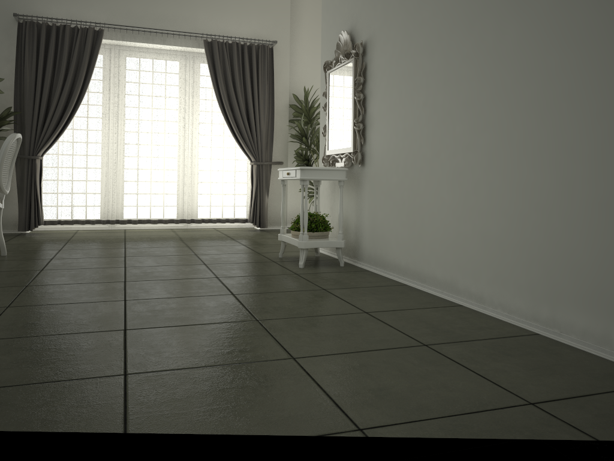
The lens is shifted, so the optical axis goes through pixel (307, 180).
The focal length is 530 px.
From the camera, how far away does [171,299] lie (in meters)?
3.03

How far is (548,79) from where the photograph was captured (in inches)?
96.3

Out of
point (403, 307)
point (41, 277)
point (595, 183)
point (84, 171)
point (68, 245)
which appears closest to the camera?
point (595, 183)

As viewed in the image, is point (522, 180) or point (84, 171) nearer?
point (522, 180)

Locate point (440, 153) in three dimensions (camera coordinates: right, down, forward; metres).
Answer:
(0.83, -0.17, 3.27)

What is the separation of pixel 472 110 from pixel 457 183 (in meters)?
0.43

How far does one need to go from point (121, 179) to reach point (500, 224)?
5394 millimetres

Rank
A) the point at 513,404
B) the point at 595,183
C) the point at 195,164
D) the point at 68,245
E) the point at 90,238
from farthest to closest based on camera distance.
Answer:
the point at 195,164 → the point at 90,238 → the point at 68,245 → the point at 595,183 → the point at 513,404

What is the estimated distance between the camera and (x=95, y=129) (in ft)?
22.2

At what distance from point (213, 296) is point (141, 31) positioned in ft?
16.3

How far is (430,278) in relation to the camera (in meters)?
3.36

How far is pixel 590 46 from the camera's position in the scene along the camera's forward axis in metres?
2.22

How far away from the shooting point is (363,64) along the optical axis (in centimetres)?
430

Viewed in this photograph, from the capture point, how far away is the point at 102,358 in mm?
2016

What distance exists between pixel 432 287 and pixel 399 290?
21 centimetres

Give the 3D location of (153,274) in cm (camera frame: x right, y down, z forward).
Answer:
(-111, 68, 381)

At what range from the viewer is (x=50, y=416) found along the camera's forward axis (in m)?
1.51

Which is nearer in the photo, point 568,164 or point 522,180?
point 568,164

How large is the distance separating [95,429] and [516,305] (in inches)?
78.8

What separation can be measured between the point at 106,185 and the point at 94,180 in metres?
0.16

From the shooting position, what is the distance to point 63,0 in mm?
6741

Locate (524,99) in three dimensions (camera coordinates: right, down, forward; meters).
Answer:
(1.06, -0.39, 2.59)

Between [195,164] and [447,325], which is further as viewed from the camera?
[195,164]
